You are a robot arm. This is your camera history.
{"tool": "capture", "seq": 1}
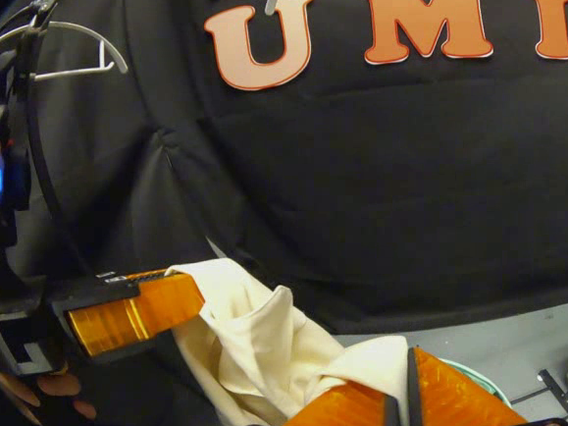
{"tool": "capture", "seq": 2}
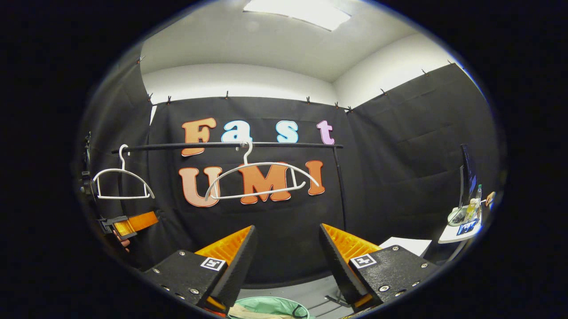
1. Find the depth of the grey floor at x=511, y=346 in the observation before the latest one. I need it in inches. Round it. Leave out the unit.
31
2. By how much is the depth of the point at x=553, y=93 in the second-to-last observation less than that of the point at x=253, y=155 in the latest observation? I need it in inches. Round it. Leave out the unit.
17
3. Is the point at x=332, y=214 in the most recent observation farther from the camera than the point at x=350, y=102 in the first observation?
yes
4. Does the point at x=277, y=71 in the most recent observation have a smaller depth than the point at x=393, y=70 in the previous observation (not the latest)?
no
